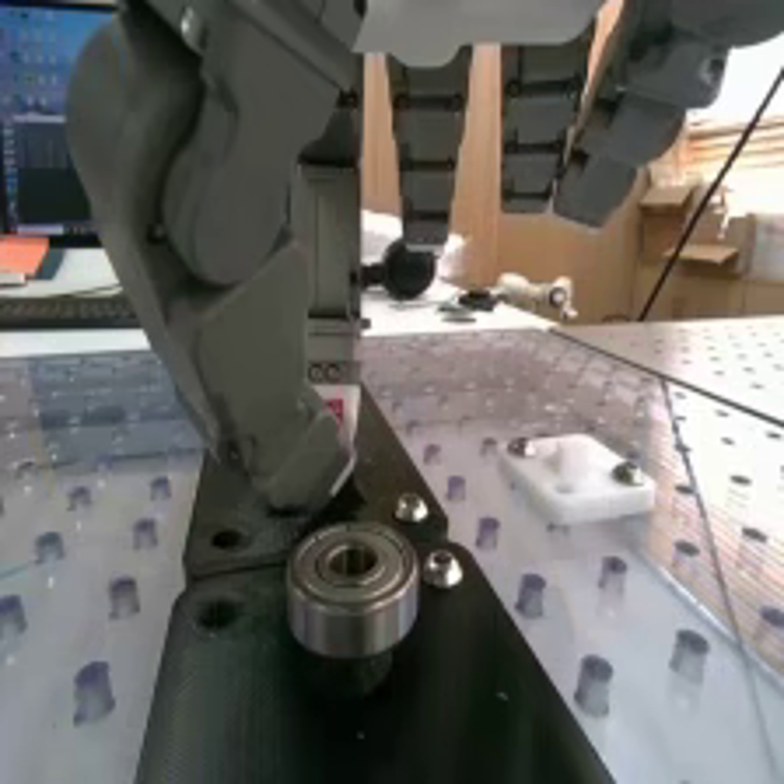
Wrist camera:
Query: is the metal bearing at (x=351, y=589) thinner than 0.01 m across
Return a boolean.
Result: False
Query: Which is farther away in this picture, the black keyboard or the metal bearing at (x=351, y=589)?
Result: The black keyboard
